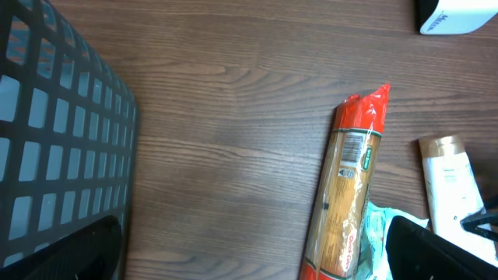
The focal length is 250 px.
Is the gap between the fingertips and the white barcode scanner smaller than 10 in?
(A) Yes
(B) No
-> B
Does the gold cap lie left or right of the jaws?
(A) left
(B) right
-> B
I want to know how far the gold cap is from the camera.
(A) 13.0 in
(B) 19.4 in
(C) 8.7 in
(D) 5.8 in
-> A
